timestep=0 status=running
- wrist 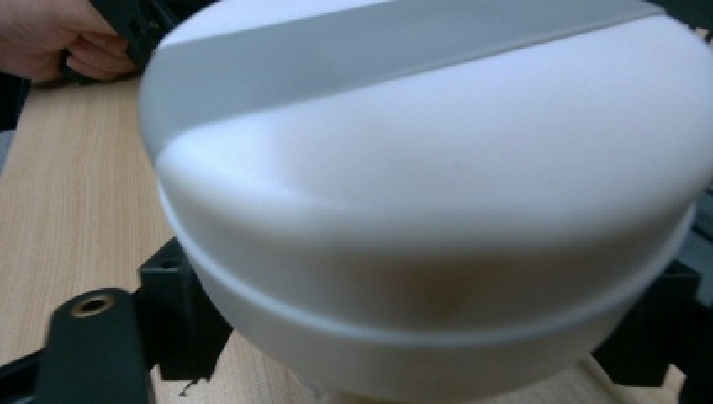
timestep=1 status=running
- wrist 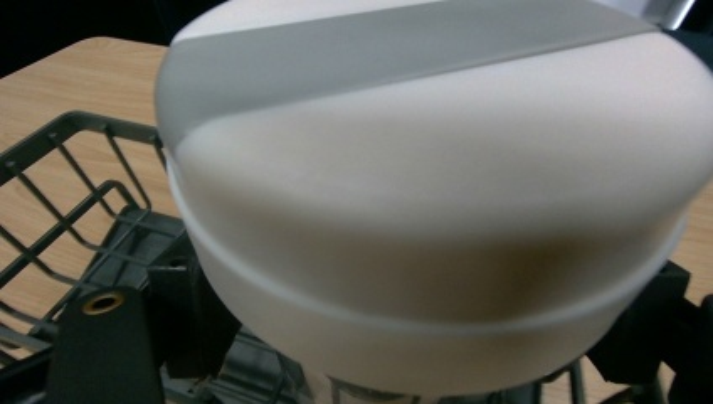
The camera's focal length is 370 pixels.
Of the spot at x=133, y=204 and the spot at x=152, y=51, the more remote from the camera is the spot at x=152, y=51.
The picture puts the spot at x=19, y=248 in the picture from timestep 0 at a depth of eighteen centimetres.
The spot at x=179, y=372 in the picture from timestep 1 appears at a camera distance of seven centimetres.
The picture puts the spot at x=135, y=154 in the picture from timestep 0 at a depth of twenty-three centimetres.
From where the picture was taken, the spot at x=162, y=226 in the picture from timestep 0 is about eighteen centimetres away.
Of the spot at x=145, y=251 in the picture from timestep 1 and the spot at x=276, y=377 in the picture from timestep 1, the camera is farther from the spot at x=145, y=251 in the picture from timestep 1.
